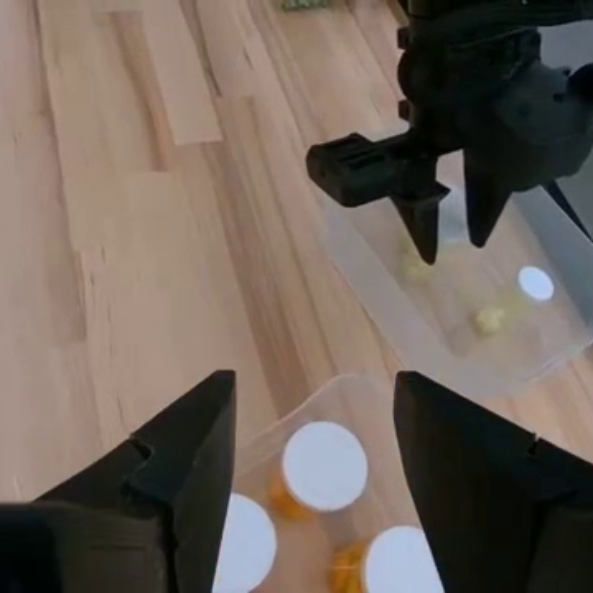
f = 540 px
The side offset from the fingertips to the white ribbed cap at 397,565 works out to 1.9 in to the right.
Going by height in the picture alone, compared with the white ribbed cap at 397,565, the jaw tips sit higher.
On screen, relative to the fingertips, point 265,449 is lower.
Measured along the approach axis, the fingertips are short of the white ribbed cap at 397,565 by 4.0 in.
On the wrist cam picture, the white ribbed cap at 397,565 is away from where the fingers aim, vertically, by 6.1 in down.
